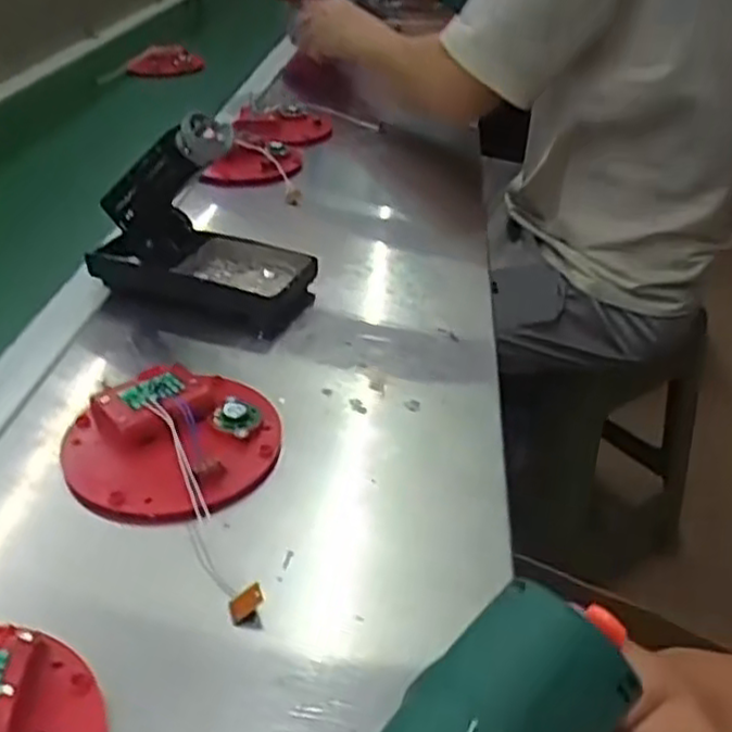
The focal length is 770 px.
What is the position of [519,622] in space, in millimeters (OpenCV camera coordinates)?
(40, 67, 201)

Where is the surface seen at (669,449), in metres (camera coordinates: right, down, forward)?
(0.569, 0.156, 1.450)

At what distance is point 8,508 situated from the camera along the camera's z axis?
0.410m

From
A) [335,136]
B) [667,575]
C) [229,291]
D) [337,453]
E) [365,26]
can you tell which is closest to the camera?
[337,453]

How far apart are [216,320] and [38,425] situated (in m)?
0.165

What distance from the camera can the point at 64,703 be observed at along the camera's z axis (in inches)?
12.10

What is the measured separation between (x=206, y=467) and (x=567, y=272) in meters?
0.695

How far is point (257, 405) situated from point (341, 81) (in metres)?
0.945

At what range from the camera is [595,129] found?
85.9cm

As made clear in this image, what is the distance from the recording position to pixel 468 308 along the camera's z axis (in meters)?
0.995

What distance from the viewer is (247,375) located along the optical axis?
1.947ft

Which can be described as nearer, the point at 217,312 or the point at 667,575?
the point at 217,312

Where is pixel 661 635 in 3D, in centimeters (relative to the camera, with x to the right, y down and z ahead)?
(30.7, 28.0, 80.4)

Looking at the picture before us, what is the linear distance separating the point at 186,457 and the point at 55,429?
0.104 metres

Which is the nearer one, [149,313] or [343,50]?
[149,313]

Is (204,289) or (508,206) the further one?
(508,206)

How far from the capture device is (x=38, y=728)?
29.4cm

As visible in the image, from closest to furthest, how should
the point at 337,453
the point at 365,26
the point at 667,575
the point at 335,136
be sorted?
the point at 337,453, the point at 335,136, the point at 365,26, the point at 667,575

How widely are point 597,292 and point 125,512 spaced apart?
713 millimetres

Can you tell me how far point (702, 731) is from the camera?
0.226 meters

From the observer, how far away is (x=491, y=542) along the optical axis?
41.1 cm

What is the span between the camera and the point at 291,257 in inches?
24.38

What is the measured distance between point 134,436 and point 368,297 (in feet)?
2.766
